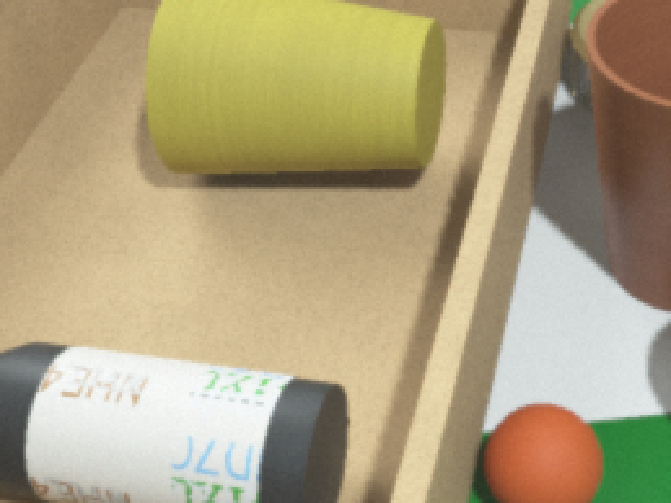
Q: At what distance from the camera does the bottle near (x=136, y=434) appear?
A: Approx. 39.0 centimeters
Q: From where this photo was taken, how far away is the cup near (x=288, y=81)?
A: Approx. 48.7 centimeters
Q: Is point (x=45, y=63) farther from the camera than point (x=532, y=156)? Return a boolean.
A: True
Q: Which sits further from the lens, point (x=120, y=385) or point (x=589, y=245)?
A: Point (x=589, y=245)
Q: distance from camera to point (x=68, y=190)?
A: Approx. 56.0 centimeters
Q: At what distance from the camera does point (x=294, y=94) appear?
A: Approx. 48.7 centimeters
